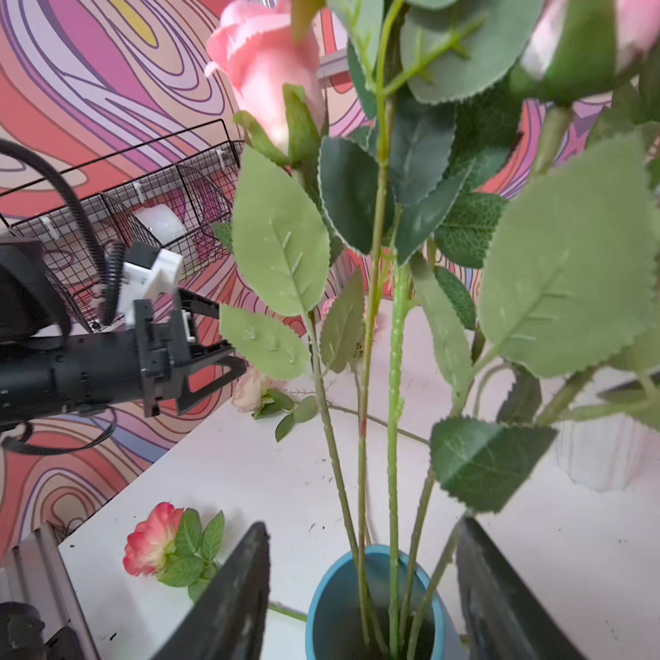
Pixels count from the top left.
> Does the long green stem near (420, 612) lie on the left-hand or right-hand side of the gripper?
right
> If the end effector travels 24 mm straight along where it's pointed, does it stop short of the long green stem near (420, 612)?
yes
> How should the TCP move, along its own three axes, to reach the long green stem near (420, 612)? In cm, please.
2.9 cm to the right; 11.2 cm down; 4.3 cm forward
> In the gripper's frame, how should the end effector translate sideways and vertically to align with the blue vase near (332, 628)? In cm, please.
1.7 cm to the left; 14.7 cm down
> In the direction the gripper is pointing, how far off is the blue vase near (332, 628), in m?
~0.054 m
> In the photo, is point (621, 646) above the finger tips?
no
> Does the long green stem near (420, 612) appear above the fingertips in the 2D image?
no
